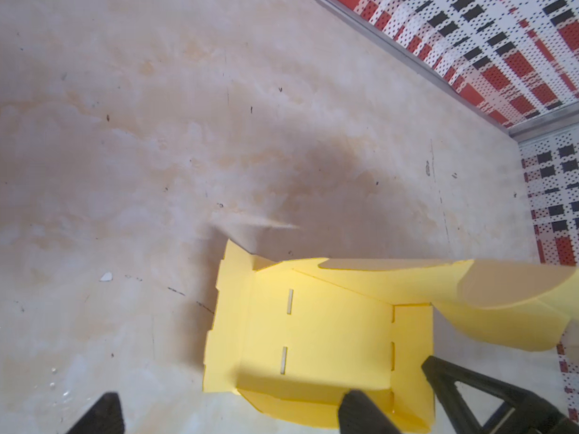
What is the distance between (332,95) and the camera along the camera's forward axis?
38.0cm

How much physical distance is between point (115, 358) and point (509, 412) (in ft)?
0.950

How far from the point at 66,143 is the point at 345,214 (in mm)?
262

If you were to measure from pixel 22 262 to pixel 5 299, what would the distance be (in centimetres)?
2.0

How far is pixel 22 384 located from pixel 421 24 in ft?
2.078

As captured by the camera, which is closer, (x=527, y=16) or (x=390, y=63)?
(x=390, y=63)

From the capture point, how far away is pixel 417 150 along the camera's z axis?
0.480 m

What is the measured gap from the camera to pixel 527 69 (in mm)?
646

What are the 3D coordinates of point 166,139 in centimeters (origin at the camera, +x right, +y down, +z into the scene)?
(-9.4, -5.5, 23.1)

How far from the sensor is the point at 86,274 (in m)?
0.176

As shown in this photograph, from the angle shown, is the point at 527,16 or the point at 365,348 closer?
the point at 365,348

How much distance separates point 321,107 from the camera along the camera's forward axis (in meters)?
0.361

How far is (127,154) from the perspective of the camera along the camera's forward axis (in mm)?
208

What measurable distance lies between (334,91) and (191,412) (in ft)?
1.094

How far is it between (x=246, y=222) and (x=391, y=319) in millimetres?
179

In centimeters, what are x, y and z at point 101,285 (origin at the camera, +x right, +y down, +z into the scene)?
(-11.7, 4.0, 18.0)

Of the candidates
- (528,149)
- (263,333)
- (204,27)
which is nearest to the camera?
(263,333)

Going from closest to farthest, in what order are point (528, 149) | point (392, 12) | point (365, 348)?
point (365, 348), point (392, 12), point (528, 149)

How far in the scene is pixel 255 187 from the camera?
278 millimetres

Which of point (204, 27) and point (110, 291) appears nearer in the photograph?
point (110, 291)

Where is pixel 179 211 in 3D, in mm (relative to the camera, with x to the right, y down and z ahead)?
(-82, -4, 225)

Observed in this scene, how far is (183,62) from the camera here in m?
0.255

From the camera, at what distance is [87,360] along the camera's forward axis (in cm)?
16.7
